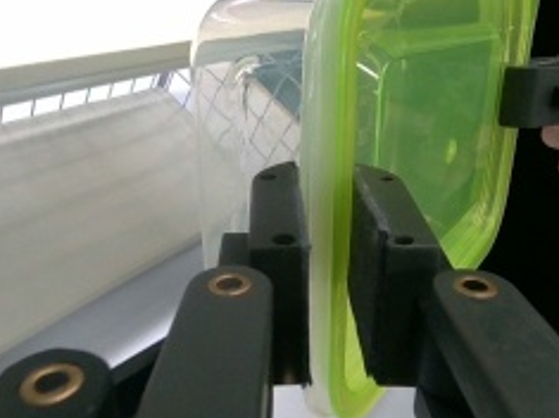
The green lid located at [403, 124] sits 193 mm from the camera.
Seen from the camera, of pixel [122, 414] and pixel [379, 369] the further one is pixel [379, 369].
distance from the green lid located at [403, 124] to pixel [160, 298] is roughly 239 mm
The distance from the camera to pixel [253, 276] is 77 mm.
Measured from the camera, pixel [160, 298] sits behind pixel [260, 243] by 285 mm.
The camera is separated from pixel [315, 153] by 105 mm.
